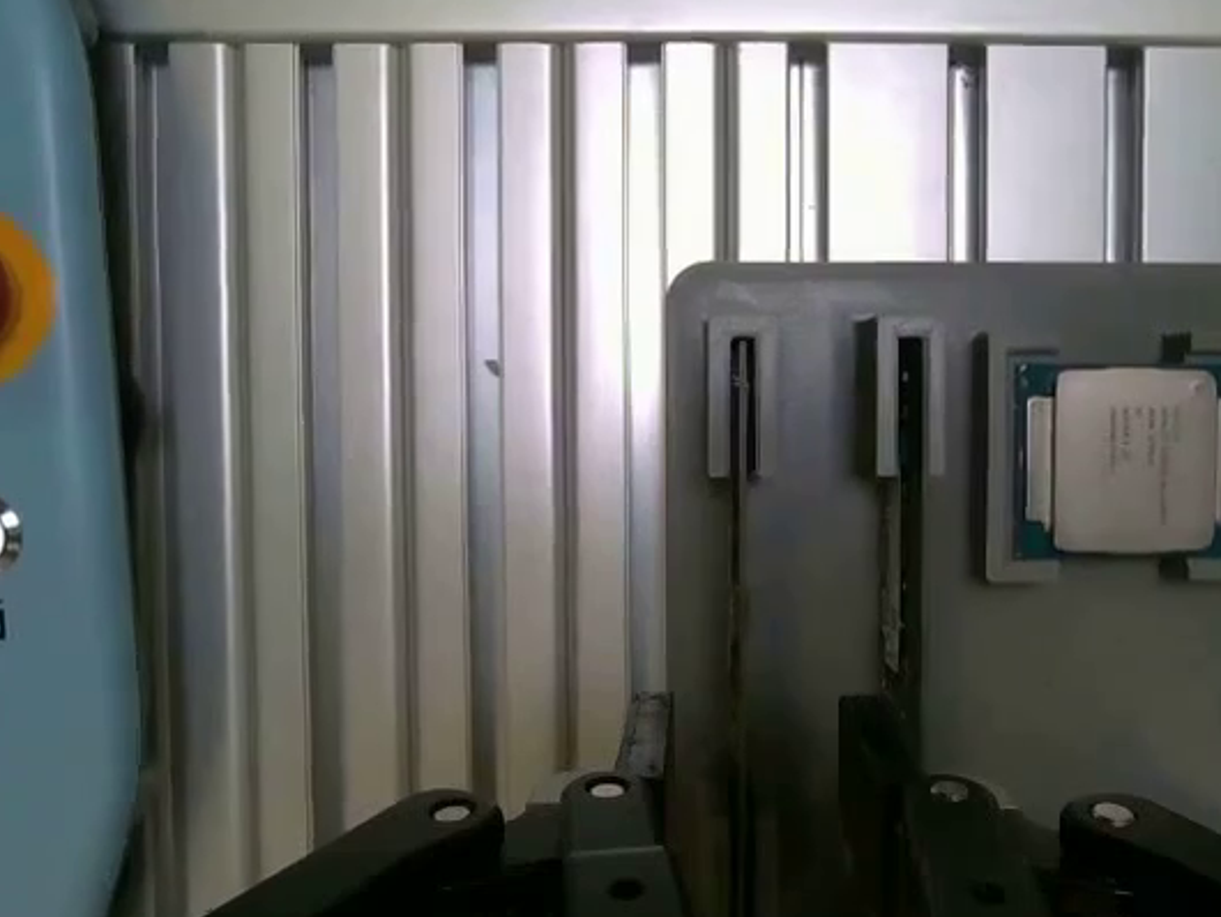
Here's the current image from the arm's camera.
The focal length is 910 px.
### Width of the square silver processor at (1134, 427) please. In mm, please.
38 mm

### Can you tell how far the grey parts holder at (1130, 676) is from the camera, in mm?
220 mm

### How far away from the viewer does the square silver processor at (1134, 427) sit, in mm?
204 mm

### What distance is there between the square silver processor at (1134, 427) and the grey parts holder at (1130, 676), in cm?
6.3 cm

